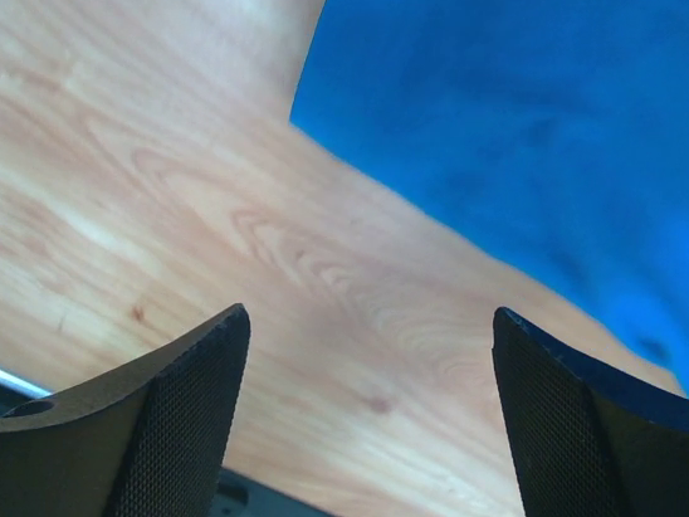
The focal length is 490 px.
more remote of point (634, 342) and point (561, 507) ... Point (634, 342)
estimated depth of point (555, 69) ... 5.9 in
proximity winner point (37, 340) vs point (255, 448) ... Point (37, 340)
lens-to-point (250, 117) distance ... 6.8 in
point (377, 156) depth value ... 6.8 in
